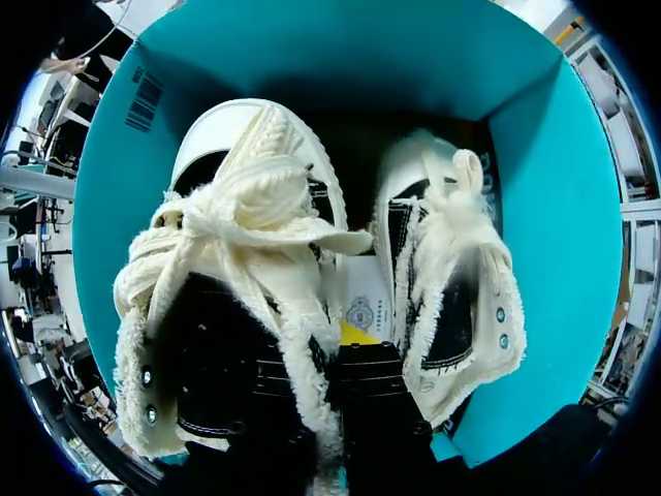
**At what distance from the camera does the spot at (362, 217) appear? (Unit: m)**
0.188 m.

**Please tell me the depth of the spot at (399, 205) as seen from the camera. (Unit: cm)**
13.5 cm.

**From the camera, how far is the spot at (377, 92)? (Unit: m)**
0.148 m.

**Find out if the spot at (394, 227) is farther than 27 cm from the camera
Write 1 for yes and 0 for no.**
0

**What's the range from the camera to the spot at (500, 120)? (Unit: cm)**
14.3 cm.

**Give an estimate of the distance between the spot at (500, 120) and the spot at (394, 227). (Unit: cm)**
17.5 cm.

